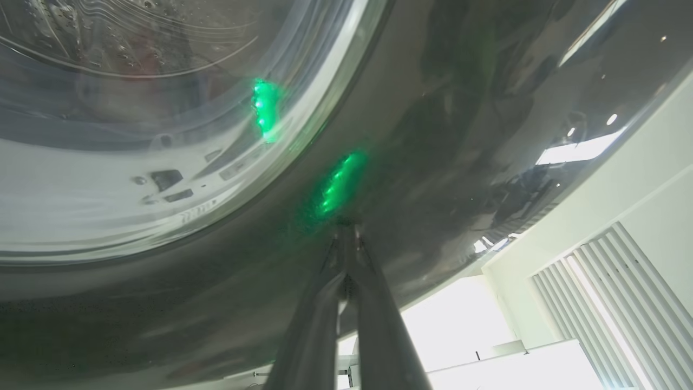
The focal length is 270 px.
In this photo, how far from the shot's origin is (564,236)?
2.119 metres

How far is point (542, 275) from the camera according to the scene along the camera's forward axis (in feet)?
7.671

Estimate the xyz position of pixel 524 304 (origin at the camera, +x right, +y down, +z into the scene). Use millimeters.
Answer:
(1717, 1109, 2477)

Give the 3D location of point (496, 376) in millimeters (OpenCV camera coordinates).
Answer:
(747, 933, 1272)

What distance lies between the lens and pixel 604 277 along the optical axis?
1872mm

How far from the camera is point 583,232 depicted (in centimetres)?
197.9

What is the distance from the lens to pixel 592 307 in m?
1.928

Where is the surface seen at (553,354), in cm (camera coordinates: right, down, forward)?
(109.0, 87.0, 133.0)

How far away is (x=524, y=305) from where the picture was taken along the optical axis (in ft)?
8.127

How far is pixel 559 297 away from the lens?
2.173 metres

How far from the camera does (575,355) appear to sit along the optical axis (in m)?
1.331

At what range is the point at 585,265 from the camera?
200.2cm
